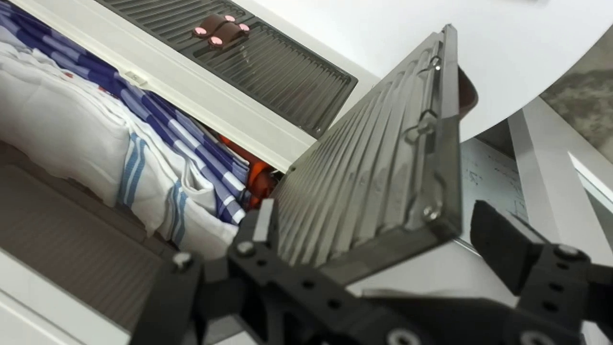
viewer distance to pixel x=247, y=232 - 13.0 cm.
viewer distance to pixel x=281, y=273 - 9.8 cm.
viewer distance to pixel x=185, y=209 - 39.0 cm.
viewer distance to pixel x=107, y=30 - 37.6 cm.
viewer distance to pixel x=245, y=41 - 48.0 cm.
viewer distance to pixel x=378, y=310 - 8.2 cm.
